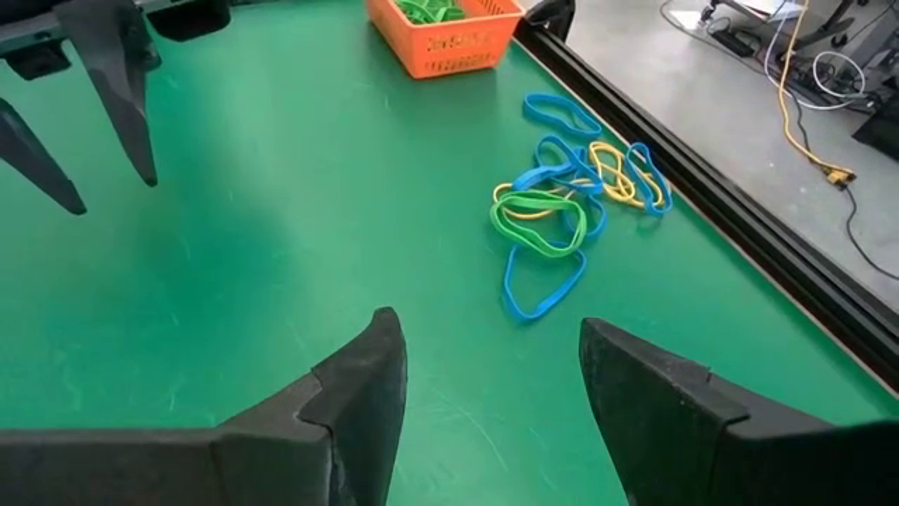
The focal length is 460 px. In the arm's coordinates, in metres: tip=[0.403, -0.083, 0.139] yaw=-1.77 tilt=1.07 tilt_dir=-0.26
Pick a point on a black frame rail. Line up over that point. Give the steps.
Black frame rail: pixel (850, 311)
Spot straight below the gripper: (448, 486)
Gap right in the picture ≈ 0.258 m
Gap up in the picture ≈ 0.105 m
Picture right, in the arm's axes = (cos(yaw), sin(yaw)) = (cos(-1.77), sin(-1.77)) = (-0.198, -0.980)
Picture up, in the arm's axes = (-sin(yaw), cos(yaw)) = (0.980, -0.198)
Move = gap right × picture right + gap up × picture up = 0.258 × (-0.198, -0.980) + 0.105 × (0.980, -0.198) = (0.052, -0.274) m
New position = tip + move = (0.403, -0.083) + (0.052, -0.274) = (0.455, -0.357) m
Length of the move = √(0.052² + (-0.274)²) = 0.279 m
Lined up before the move (within 0.02 m)? 0.279 ≥ 0.02, so no
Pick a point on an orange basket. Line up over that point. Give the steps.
Orange basket: pixel (454, 47)
Spot straight below the gripper: (448, 486)
Gap right in the picture ≈ -0.003 m
Gap up in the picture ≈ 0.337 m
Picture right, in the arm's axes = (cos(yaw), sin(yaw)) = (cos(-1.77), sin(-1.77)) = (-0.198, -0.980)
Picture up, in the arm's axes = (-sin(yaw), cos(yaw)) = (0.980, -0.198)
Move = gap right × picture right + gap up × picture up = -0.003 × (-0.198, -0.980) + 0.337 × (0.980, -0.198) = (0.331, -0.064) m
New position = tip + move = (0.403, -0.083) + (0.331, -0.064) = (0.734, -0.147) m
Length of the move = √(0.331² + (-0.064)²) = 0.337 m
Lined up before the move (within 0.02 m)? 0.337 ≥ 0.02, so no
